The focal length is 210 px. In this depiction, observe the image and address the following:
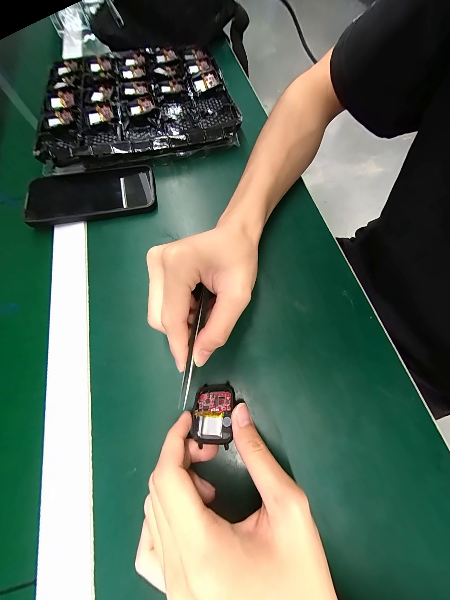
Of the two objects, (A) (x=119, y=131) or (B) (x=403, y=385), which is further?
(A) (x=119, y=131)

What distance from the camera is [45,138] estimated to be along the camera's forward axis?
300mm

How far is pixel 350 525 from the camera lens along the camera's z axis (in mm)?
160

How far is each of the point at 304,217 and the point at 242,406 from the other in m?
0.223

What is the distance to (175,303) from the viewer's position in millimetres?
156

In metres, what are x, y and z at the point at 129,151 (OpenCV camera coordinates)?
(-0.127, -0.198, 0.282)

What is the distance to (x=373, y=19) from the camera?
0.220m

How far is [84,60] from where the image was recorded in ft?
1.210

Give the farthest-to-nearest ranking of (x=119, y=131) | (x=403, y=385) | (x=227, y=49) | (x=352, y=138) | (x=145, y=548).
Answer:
(x=352, y=138) → (x=227, y=49) → (x=119, y=131) → (x=403, y=385) → (x=145, y=548)

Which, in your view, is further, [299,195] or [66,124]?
[66,124]

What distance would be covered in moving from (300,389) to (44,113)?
0.507 m

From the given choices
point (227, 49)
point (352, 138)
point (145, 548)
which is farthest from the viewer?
point (352, 138)

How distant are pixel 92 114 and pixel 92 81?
0.338ft

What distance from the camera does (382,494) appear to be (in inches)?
6.67

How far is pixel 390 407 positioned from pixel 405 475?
0.166ft

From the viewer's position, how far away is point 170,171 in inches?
12.51

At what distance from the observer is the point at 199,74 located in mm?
350

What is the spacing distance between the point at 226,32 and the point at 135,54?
0.194 metres

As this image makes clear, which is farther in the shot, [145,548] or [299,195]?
[299,195]

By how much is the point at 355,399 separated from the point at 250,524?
128 millimetres

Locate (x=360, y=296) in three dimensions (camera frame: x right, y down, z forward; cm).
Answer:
(14.8, -0.4, 23.0)

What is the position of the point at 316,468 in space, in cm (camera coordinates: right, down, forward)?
(7.5, 13.9, 17.4)

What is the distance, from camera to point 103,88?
0.331 meters
